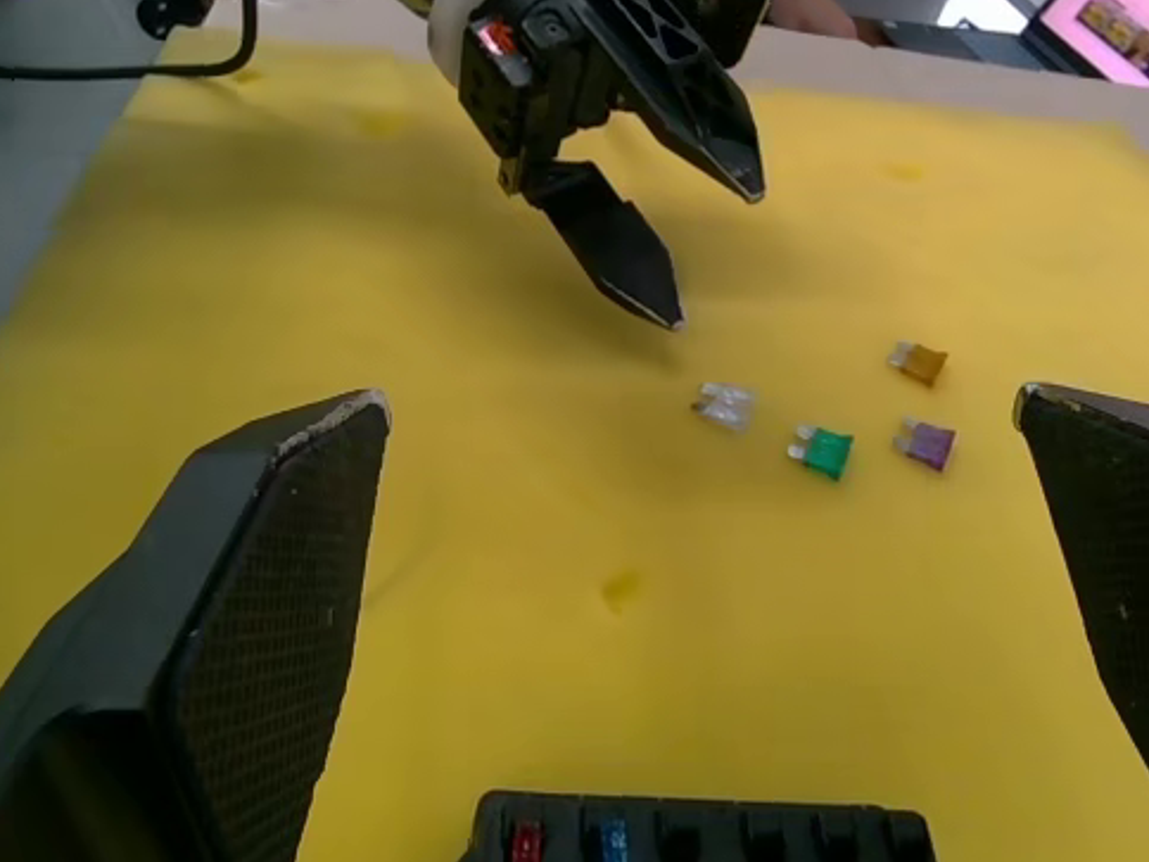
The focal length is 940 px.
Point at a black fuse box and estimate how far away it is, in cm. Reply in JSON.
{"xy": [544, 853], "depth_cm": 17.4}
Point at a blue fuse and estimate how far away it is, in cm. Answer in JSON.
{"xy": [613, 832], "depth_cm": 17.7}
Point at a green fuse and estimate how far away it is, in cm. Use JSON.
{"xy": [820, 449], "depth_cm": 29.1}
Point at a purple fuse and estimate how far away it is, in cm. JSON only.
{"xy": [919, 440], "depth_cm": 30.3}
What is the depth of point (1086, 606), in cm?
9.2
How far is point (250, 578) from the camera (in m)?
0.067
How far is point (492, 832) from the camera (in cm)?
17.7
